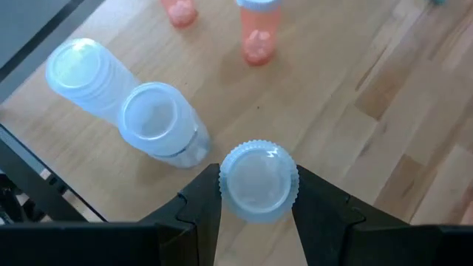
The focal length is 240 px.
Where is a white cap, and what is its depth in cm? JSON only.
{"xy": [259, 169], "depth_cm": 9.4}
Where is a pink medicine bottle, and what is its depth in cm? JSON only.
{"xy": [256, 56], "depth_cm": 16.5}
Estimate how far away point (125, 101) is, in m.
0.105
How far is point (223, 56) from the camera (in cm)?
17.5
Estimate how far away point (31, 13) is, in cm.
140.8
